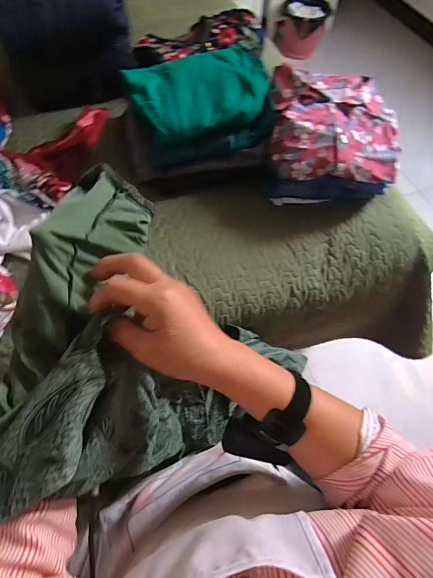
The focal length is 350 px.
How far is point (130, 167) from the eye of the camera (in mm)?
700

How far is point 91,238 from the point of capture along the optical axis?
338 millimetres

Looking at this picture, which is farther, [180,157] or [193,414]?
[180,157]

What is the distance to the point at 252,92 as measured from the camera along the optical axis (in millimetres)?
621

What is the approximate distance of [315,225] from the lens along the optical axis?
68.9 centimetres

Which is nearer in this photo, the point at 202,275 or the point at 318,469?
the point at 318,469

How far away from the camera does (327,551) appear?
23.0 cm

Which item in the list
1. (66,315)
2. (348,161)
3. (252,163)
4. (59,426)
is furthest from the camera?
(252,163)

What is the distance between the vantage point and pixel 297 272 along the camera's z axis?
65.9cm

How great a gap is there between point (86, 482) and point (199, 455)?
0.658ft

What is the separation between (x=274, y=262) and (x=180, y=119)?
1.000 ft

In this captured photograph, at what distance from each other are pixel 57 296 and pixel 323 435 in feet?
0.881

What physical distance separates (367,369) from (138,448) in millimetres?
962

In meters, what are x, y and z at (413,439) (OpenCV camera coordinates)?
(0.603, 0.460, 1.077)

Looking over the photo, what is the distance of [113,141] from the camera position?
0.818 metres

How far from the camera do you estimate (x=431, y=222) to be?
1.441 m

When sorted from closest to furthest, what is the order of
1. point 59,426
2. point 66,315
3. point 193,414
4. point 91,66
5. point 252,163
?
point 59,426 → point 66,315 → point 193,414 → point 252,163 → point 91,66

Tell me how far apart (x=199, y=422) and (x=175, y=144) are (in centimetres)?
46.8

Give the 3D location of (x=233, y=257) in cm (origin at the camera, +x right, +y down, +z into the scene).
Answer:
(3.0, -5.7, 64.5)

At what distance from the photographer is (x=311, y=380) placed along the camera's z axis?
1127 mm

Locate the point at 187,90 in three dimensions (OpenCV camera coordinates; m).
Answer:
(-0.052, -0.353, 0.628)

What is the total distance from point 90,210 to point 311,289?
448mm

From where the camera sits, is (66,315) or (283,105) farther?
(283,105)
